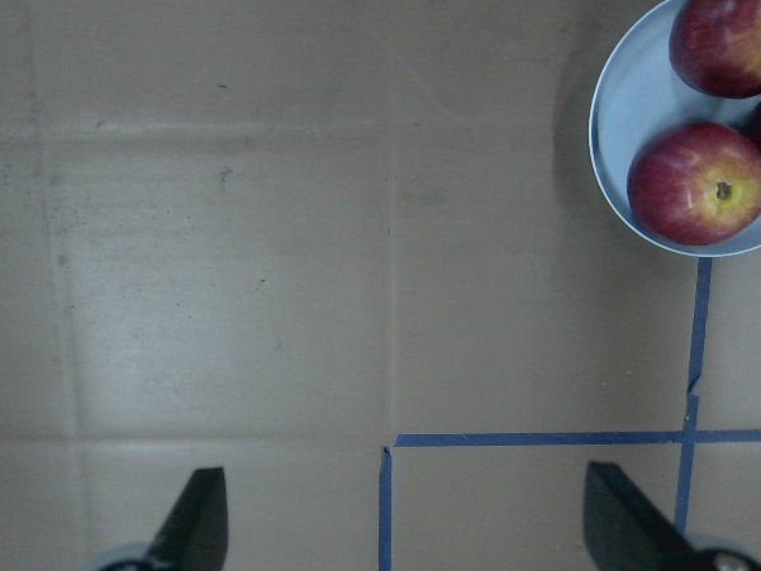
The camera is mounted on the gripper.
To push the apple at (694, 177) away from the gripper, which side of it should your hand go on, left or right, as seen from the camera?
Left
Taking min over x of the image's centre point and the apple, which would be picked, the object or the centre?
The centre
